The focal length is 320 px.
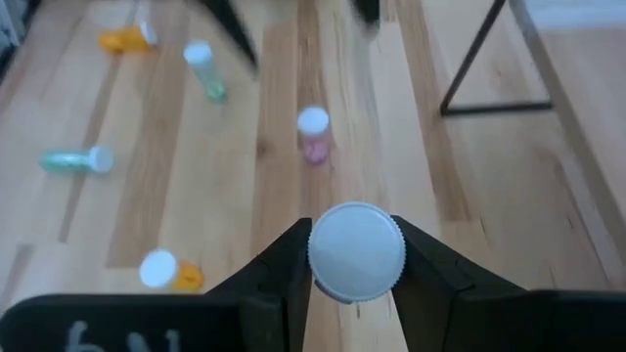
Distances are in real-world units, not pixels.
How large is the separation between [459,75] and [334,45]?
163 millimetres

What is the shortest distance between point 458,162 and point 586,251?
0.430 feet

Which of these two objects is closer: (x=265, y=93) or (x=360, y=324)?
(x=360, y=324)

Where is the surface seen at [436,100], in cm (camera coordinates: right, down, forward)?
(13.3, -8.6, 35.1)

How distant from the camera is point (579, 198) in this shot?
297mm

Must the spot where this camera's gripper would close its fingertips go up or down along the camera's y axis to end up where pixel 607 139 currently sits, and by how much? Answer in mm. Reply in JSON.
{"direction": "up", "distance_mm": 37}

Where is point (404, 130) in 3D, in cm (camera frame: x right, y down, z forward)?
(9.3, -5.0, 33.5)

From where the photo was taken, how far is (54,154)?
0.32 m

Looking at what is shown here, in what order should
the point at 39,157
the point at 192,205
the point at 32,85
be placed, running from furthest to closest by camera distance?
the point at 32,85
the point at 39,157
the point at 192,205

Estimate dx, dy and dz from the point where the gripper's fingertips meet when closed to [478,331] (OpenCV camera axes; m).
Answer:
(0.017, 0.008, -0.056)

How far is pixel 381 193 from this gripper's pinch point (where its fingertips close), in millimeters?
204

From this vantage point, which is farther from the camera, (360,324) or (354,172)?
(354,172)

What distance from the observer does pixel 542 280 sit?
0.875ft

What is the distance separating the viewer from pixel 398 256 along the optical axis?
0.277 ft

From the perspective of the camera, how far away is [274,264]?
0.232 feet

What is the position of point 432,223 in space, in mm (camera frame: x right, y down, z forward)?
(107, 43, 291)

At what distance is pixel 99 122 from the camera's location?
35.5 cm

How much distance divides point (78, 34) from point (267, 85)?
279mm

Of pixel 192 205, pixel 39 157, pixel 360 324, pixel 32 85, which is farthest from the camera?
pixel 32 85

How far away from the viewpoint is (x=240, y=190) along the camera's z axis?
12.35 inches

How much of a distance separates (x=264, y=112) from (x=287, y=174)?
0.268 ft

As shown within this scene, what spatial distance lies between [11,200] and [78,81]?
0.16 m

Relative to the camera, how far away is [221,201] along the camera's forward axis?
30.9 centimetres

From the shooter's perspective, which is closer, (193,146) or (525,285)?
(525,285)

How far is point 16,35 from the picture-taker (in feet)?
1.34

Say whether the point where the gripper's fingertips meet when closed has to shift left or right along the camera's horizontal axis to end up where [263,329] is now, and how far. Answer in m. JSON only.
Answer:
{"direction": "left", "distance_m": 0.020}

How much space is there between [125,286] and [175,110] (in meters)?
0.19
